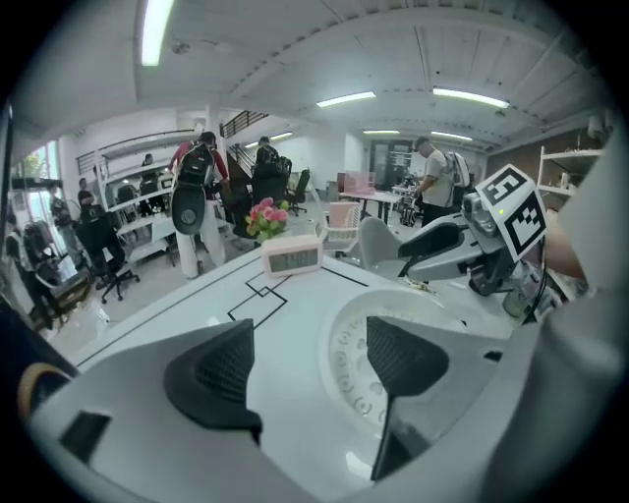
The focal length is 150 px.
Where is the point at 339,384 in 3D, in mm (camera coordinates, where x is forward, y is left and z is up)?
(153, -33, -180)

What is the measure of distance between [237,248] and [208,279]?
2006 mm

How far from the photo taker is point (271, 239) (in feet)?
1.113

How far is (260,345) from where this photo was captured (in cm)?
19.9

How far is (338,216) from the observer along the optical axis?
3.856 ft

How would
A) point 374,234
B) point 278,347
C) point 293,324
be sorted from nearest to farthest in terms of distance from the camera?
point 278,347 < point 293,324 < point 374,234

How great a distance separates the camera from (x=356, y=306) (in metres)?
0.251

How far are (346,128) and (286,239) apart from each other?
5.616m

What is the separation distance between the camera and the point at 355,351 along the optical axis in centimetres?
19.4

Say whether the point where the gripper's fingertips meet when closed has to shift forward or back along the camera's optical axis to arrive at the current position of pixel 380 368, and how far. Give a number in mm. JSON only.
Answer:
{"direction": "back", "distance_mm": 42}

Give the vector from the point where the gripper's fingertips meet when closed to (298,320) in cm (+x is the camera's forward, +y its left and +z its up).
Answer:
(13.2, 3.6, -7.2)

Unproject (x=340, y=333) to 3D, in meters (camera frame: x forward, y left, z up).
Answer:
(0.221, -0.043, -0.139)

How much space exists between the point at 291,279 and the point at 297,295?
0.161 ft

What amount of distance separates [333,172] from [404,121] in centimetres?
307.1

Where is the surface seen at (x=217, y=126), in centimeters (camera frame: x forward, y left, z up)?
(220.8, 198.3, 251.9)

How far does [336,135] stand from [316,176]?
163.8 centimetres

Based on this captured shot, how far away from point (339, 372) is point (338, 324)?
75 mm

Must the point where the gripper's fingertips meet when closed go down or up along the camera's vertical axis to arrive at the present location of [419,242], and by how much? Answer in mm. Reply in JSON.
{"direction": "up", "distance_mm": 63}

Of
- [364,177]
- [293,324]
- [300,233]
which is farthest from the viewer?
[300,233]

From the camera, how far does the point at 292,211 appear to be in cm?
390.2

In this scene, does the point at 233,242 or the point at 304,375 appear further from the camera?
the point at 233,242

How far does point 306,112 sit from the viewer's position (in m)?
3.511

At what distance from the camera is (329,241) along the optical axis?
1271 millimetres

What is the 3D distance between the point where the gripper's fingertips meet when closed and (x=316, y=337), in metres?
0.138

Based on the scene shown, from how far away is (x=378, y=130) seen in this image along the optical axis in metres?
4.353

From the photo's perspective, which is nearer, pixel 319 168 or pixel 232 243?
pixel 232 243

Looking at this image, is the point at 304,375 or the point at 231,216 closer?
the point at 304,375
